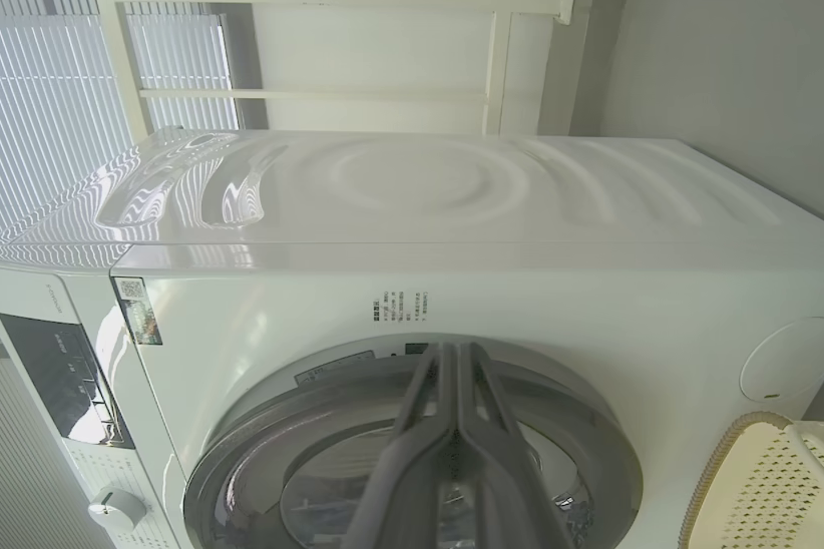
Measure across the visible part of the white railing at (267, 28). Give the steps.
True span ≈ 92.9 cm
Endpoints: (102, 28), (510, 28)
Apparent span = 510 − 102 = 408 px
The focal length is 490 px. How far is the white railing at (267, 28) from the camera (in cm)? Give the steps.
Depth = focal length × true span ÷ apparent span = 490 × 92.9 ÷ 408 = 111.6 cm
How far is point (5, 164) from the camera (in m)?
1.298
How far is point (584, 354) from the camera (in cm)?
47.8
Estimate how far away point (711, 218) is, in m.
0.536
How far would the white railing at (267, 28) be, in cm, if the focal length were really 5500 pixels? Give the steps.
Depth = focal length × true span ÷ apparent span = 5500 × 92.9 ÷ 408 = 1252.3 cm
